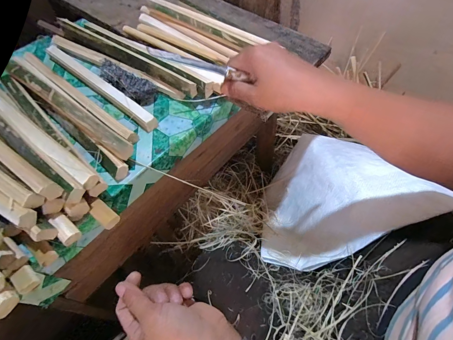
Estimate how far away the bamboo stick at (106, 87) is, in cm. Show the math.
Edges: (49, 47), (156, 127)
True span ~ 22.3 cm
Span in pixels = sqrt((156 - 49)**2 + (127 - 47)**2) = 134 px
Focal length ~ 260 px
Depth = focal length * true span / span in pixels = 260 * 22.3 / 134 = 43.3 cm
